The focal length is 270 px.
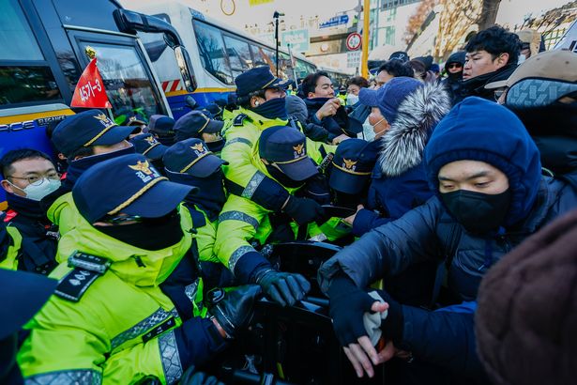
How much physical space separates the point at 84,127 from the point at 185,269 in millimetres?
1523

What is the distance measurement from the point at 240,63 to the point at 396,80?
24.8 feet

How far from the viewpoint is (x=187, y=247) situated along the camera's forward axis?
4.76 ft

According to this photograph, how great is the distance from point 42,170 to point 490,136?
292 cm

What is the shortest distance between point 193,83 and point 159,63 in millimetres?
2421

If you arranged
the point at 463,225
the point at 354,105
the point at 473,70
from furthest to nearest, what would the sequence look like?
the point at 354,105 > the point at 473,70 > the point at 463,225

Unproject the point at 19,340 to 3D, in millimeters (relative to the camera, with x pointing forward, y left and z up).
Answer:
(870, 869, -477)

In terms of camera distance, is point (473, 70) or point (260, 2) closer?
point (473, 70)

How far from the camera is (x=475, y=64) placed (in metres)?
2.89

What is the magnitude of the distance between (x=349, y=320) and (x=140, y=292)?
0.93 metres

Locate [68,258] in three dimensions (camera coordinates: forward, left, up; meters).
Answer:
(1.14, 0.93, -0.28)

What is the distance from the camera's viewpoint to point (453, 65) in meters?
4.23

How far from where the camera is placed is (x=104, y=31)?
12.8ft

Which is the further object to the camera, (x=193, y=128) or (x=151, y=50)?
(x=151, y=50)

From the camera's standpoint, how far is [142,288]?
1265mm

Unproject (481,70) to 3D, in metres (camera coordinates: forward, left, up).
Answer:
(2.89, -2.07, 1.30)

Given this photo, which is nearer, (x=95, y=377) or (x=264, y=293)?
(x=95, y=377)

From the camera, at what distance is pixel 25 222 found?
201 cm

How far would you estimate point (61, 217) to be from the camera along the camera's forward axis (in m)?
1.85

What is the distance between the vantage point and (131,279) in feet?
3.97

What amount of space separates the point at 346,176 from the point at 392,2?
38.1 m

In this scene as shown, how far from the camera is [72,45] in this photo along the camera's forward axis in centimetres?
341

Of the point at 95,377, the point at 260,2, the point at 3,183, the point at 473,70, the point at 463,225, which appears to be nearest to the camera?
the point at 95,377
